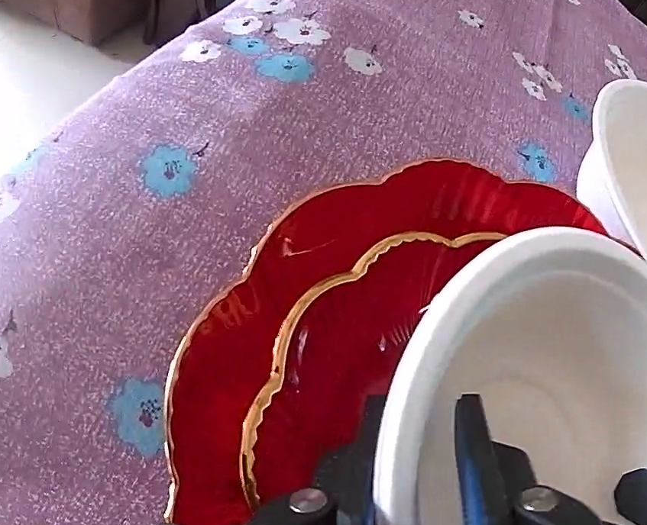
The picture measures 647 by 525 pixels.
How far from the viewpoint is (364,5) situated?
0.802ft

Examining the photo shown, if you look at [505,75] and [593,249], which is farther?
[505,75]

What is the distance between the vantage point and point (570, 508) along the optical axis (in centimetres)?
6.6

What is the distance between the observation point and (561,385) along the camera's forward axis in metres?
0.140

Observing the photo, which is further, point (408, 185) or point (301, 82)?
point (301, 82)

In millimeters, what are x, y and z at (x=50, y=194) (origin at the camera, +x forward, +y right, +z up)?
(150, -101, 25)

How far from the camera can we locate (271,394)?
0.386 ft

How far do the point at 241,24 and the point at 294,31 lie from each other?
0.029m

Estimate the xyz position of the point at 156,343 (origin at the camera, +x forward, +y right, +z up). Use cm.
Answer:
(13.8, -5.2, -2.4)

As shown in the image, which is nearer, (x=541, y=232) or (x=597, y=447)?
(x=541, y=232)

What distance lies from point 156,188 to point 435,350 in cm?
11.6

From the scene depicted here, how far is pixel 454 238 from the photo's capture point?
15.7cm

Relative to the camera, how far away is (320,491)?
8.1cm

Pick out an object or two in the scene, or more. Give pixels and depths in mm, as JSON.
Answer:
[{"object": "desk", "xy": [66, 246], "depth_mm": 142}]

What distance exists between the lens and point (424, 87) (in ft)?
0.746

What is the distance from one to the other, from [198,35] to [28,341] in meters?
0.158

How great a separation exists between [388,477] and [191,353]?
50 millimetres

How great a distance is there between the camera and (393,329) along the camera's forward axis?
0.145 meters
